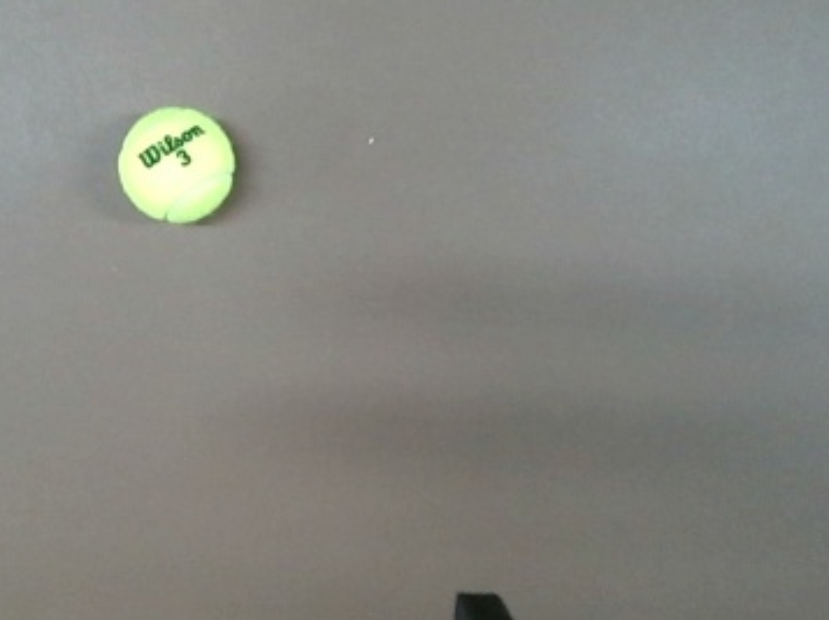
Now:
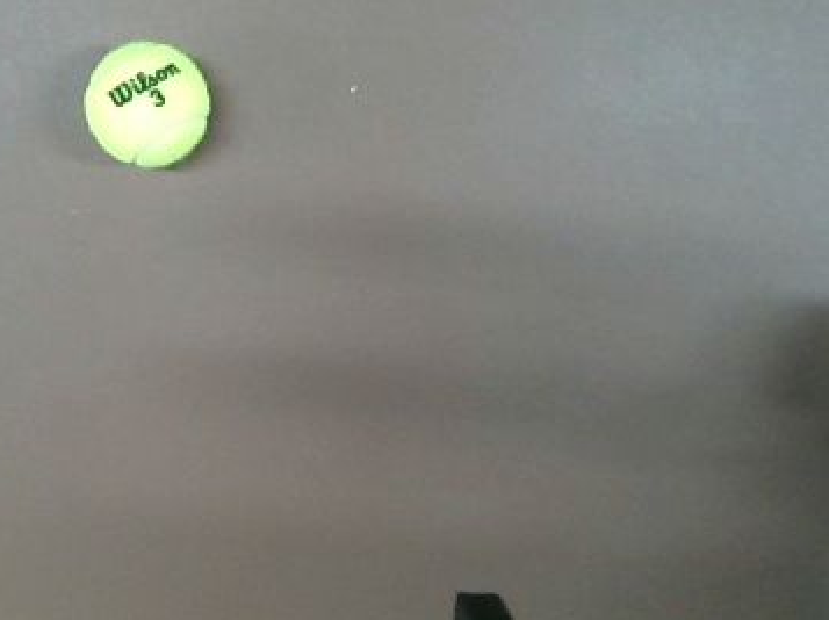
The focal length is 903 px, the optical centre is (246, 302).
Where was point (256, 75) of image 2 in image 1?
[278, 132]
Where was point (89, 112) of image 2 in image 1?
[122, 174]
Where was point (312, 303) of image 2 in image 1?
[342, 345]
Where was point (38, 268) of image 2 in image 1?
[82, 322]
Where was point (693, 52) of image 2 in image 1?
[700, 86]
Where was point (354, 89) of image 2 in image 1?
[371, 140]
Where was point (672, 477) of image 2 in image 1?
[715, 505]
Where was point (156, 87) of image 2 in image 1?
[182, 147]
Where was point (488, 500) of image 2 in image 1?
[529, 534]
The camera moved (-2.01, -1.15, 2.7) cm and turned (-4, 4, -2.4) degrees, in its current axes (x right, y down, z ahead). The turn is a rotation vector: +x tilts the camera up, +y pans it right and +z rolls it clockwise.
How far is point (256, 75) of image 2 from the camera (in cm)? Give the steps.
In image 1: (278, 132)
Lens distortion: small
Corrected for the turn = (278, 132) rotated by (4, -4, 2.4) degrees = (223, 66)
Parallax in x = 223 - 256 = -33 px
Pixels from centre = 223 - 246 = -23 px
Depth = (focal length * move right - pixels from centre * move ahead) / parallax = (903 * (-2.01) - (-23) * 2.7) / (-33) = (-1815.03 - (-62.1)) / (-33) = -1752.93 / (-33) = 53.1 cm
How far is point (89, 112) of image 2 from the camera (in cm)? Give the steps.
In image 1: (122, 174)
Lens distortion: small
Corrected for the turn = (122, 174) rotated by (4, -4, 2.4) degrees = (62, 100)
Parallax in x = 62 - 89 = -27 px
Pixels from centre = 62 - 246 = -184 px
Depth = (focal length * move right - pixels from centre * move ahead) / parallax = (903 * (-2.01) - (-184) * 2.7) / (-27) = (-1815.03 - (-496.8)) / (-27) = -1318.23 / (-27) = 48.8 cm
